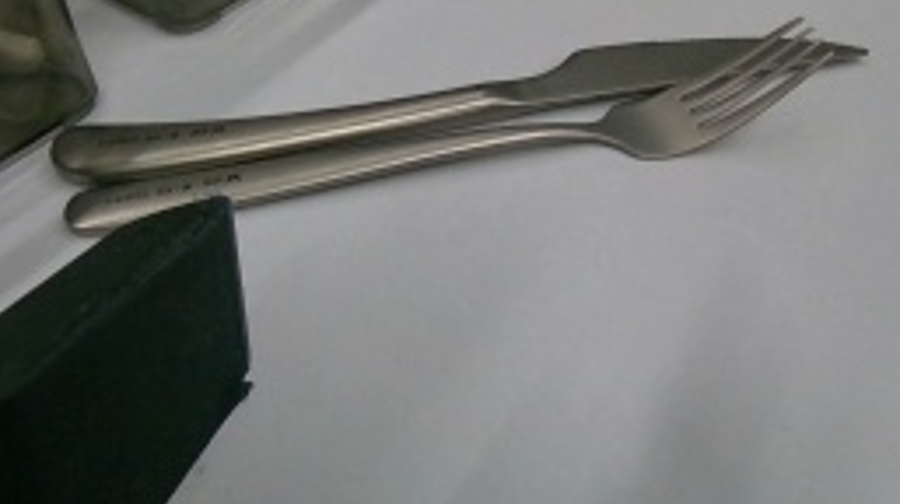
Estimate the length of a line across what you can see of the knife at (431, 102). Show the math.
Physical size ≈ 18.2 cm
Endpoints: (58, 160), (729, 57)
Apparent size = √((729 - 58)² + (160 - 57)²) = 679 px
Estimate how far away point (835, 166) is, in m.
0.209
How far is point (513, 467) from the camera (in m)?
0.143
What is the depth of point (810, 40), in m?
0.244
